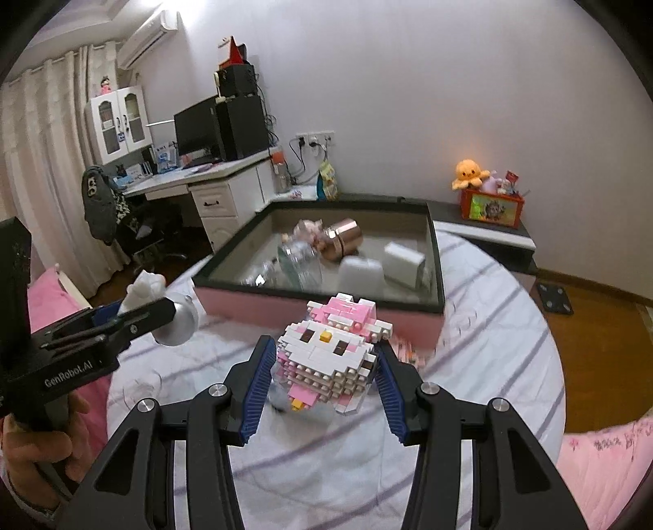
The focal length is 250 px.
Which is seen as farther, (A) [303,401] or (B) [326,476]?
(B) [326,476]

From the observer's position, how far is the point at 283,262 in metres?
0.30

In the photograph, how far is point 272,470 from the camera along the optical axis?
0.501 ft

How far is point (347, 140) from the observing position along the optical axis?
50.90 inches

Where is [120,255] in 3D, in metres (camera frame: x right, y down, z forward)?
(-2.047, -0.241, 1.949)

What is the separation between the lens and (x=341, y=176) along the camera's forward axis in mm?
1446

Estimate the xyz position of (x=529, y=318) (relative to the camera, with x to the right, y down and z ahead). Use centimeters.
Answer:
(25.4, 4.7, 22.8)

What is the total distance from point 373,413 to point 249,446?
0.11m

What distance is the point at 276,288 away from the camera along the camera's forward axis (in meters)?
0.24

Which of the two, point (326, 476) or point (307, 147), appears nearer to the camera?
point (326, 476)

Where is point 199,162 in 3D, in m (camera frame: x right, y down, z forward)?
(-0.860, -0.831, 1.492)

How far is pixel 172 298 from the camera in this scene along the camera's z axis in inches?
6.58

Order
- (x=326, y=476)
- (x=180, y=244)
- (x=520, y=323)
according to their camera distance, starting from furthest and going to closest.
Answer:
(x=180, y=244), (x=520, y=323), (x=326, y=476)

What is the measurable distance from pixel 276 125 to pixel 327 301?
1.55m

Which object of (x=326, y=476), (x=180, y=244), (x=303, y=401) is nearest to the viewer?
(x=303, y=401)

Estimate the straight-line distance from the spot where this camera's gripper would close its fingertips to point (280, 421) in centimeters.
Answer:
11.0

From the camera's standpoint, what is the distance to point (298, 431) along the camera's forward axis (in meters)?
0.18

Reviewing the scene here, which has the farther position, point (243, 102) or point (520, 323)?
point (243, 102)

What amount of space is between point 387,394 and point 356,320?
0.139 ft

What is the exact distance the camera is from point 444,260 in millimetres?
334

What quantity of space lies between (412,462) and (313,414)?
3.66 inches

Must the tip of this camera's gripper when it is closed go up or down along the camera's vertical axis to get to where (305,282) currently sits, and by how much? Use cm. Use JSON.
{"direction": "up", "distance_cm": 3.3}

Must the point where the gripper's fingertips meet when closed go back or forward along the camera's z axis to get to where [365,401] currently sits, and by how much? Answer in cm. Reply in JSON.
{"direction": "forward", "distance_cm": 6.8}

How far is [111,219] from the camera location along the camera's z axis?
1.25 meters

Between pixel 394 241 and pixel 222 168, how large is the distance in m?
1.06

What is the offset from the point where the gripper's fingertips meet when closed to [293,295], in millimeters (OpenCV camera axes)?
(-28, -21, 110)

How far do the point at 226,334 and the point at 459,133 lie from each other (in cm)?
139.7
